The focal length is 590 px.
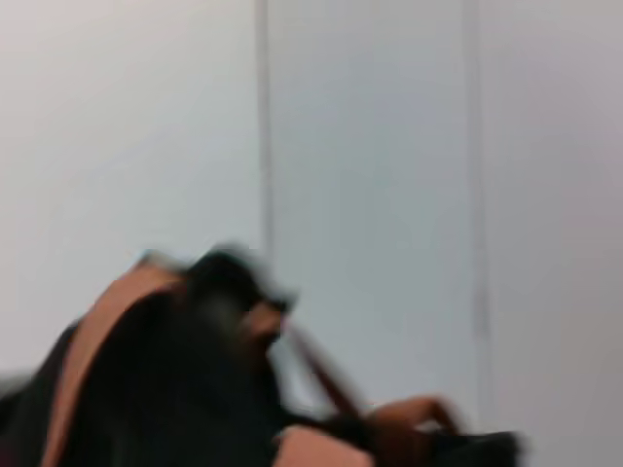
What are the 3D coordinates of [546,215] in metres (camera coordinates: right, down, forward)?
(0.209, -0.018, 0.543)

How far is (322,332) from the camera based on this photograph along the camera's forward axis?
0.776 m

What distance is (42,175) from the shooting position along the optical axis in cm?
73.9

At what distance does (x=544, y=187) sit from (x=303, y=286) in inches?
14.46

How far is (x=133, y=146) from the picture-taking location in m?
0.804

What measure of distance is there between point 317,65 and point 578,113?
38.5cm

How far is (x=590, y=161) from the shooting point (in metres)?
0.514

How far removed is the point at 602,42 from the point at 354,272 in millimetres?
367

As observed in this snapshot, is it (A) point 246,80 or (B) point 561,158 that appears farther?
(A) point 246,80

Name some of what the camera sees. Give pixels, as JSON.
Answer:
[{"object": "bag", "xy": [183, 392]}]

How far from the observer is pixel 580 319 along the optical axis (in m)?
0.516

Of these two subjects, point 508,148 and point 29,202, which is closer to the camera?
point 508,148

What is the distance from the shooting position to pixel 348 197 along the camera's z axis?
2.459 ft

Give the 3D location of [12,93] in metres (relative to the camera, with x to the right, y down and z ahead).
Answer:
(-0.373, -0.173, 0.726)

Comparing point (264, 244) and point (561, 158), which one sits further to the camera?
point (264, 244)

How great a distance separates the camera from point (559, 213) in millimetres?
534

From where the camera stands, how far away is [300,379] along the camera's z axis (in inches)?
31.84

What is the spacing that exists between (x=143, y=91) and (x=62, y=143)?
0.431 ft
